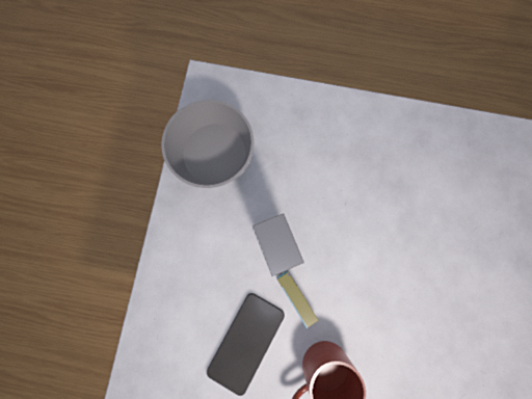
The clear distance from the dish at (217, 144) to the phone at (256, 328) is 18.5 cm.
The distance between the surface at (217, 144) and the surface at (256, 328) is 32.4 cm.
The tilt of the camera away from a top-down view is 8 deg.
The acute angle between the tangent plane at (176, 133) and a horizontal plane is 77 deg.
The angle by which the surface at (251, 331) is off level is 0 deg.
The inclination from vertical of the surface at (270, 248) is 90 deg.
